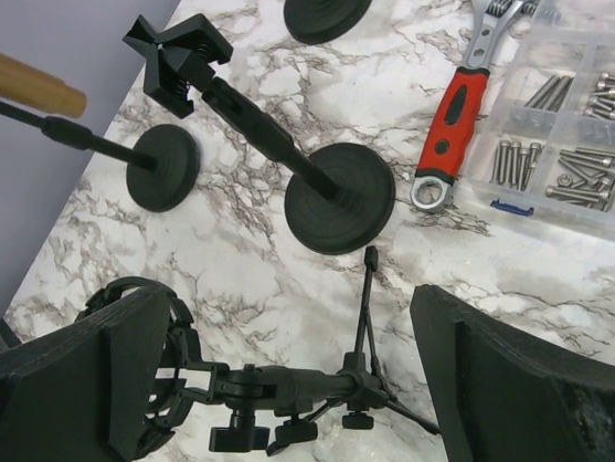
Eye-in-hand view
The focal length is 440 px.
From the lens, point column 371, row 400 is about 29 centimetres away.
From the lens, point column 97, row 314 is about 11 centimetres away.
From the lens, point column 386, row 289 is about 37 centimetres away.
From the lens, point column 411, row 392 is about 34 centimetres away.
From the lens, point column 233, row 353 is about 42 centimetres away.
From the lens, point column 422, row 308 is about 14 centimetres away.
